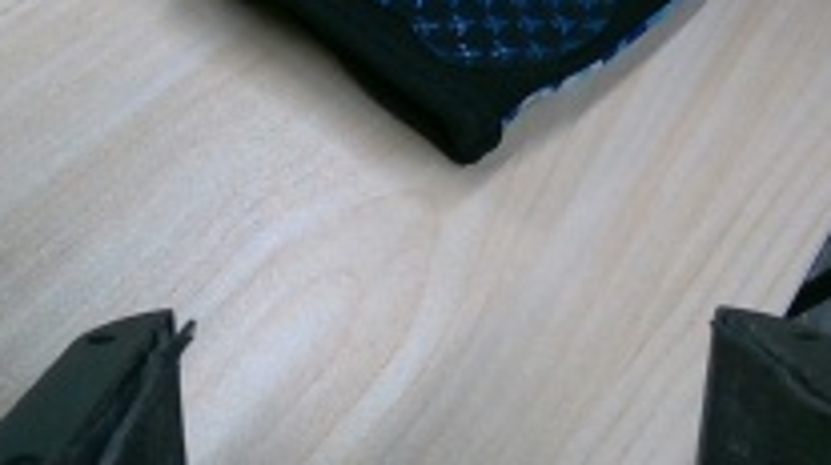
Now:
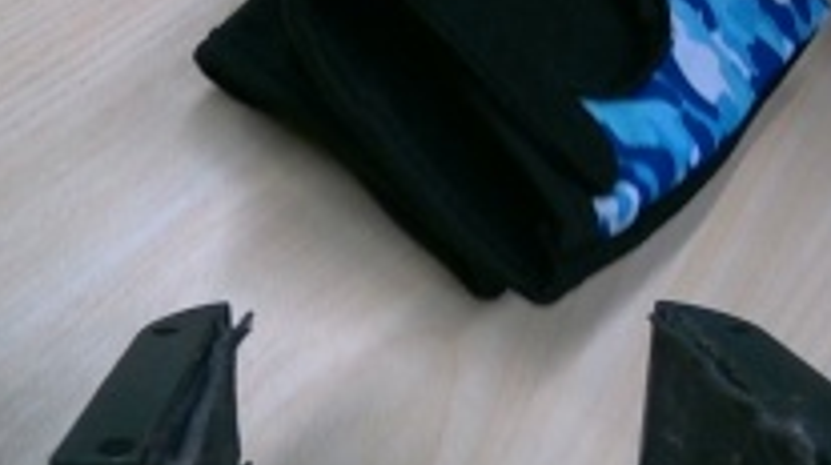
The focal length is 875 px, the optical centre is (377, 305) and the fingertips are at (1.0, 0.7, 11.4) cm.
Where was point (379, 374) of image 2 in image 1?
[361, 231]
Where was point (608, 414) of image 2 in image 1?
[591, 267]
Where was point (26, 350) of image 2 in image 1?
[17, 215]
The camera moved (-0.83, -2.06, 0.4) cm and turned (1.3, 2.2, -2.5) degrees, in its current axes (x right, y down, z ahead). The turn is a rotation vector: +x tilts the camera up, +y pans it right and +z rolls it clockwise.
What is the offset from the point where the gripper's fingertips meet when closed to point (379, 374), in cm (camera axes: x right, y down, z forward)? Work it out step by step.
Match in image 1: (361, 231)
Lens distortion: small
With the camera's turn undone = (361, 231) rotated by (-1.3, -2.2, 2.5) degrees = (330, 250)
Disparity in y = 250 - 374 = -124 px
Pixels from centre = 250 - 305 = -55 px
Depth = (focal length * move down - pixels from centre * move ahead) / disparity = (875 * (-2.06) - (-55) * 0.4) / (-124) = (-1802.5 - (-22)) / (-124) = -1780.5 / (-124) = 14.4 cm
Right of the camera = (x - centre x) * depth / focal length = (379 - 377) * 14.4 / 875 = 0.0 cm
Down from the camera = (y - centre y) * depth / focal length = (374 - 305) * 14.4 / 875 = 1.1 cm
From the fingertips = (right, down, depth) - fingertips = (0.0, 1.1, 14.4) - (1.0, 0.7, 11.4) = (-1.0, 0.4, 3.0) cm
Is that point where the fingertips would close? no
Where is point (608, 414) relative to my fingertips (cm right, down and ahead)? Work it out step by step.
Match in image 1: (591, 267)
Lens distortion: small
With the camera's turn undone = (591, 267) rotated by (-1.3, -2.2, 2.5) degrees = (557, 296)
Disparity in y = 296 - 414 = -118 px
Pixels from centre = 296 - 305 = -9 px
Depth = (focal length * move down - pixels from centre * move ahead) / disparity = (875 * (-2.06) - (-9) * 0.4) / (-118) = (-1802.5 - (-3.6)) / (-118) = -1798.9 / (-118) = 15.2 cm
Right of the camera = (x - centre x) * depth / focal length = (608 - 377) * 15.2 / 875 = 4.0 cm
Down from the camera = (y - centre y) * depth / focal length = (414 - 305) * 15.2 / 875 = 1.9 cm
From the fingertips = (right, down, depth) - fingertips = (4.0, 1.9, 15.2) - (1.0, 0.7, 11.4) = (3.0, 1.2, 3.8) cm
Is that point where the fingertips would close? no
